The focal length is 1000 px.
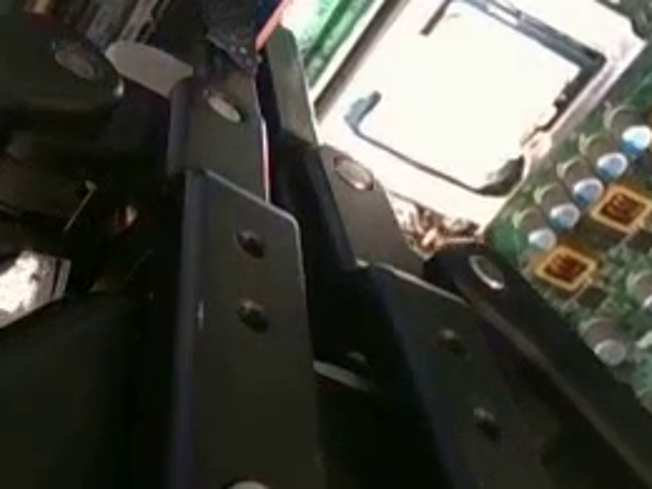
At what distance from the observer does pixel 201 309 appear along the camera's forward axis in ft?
0.268

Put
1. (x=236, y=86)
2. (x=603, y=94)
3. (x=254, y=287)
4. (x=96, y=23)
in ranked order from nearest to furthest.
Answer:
(x=254, y=287), (x=236, y=86), (x=96, y=23), (x=603, y=94)

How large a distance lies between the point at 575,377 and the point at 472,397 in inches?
0.95

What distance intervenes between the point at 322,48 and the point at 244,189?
0.089m

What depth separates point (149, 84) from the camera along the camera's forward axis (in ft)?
0.403

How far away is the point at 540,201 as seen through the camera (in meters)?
0.218

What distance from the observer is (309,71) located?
0.194 meters

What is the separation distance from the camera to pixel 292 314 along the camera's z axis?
88 millimetres

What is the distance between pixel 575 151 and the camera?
0.692ft

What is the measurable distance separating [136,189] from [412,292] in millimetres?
33

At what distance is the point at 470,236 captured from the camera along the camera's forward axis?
0.223 metres

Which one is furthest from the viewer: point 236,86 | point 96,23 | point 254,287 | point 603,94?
point 603,94

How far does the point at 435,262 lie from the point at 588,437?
0.027 m

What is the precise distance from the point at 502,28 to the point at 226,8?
2.40 inches

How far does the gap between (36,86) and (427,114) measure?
0.371 feet

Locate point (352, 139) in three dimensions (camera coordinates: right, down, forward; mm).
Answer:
(5, -21, 201)

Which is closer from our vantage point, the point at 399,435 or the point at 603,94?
the point at 399,435

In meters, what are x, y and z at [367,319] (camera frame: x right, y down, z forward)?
(0.004, 0.007, 0.101)

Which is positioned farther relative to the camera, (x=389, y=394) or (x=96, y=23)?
(x=96, y=23)

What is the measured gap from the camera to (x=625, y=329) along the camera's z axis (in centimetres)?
24.9

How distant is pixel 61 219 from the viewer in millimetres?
109

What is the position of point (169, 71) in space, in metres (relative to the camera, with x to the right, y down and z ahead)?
(-0.021, -0.023, 0.128)

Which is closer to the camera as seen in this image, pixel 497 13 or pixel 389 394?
pixel 389 394
